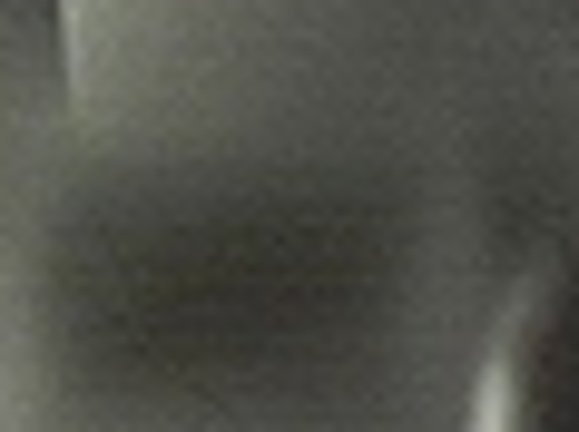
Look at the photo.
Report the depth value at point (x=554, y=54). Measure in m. 0.210 m
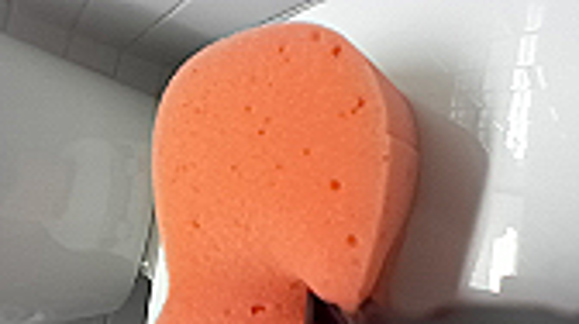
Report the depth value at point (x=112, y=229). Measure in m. 0.395 m
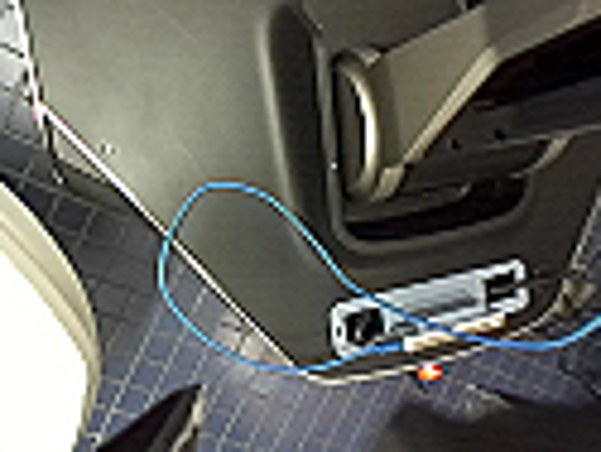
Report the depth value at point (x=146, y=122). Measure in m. 0.344 m
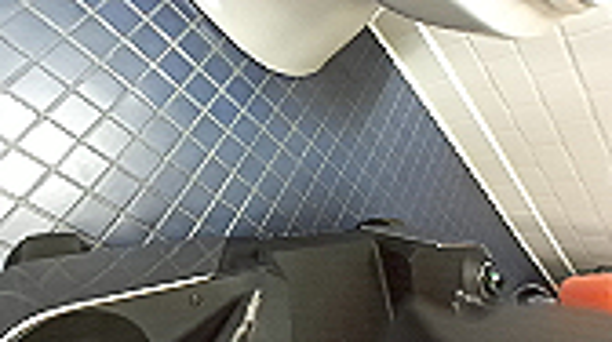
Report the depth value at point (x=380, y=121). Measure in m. 0.813 m
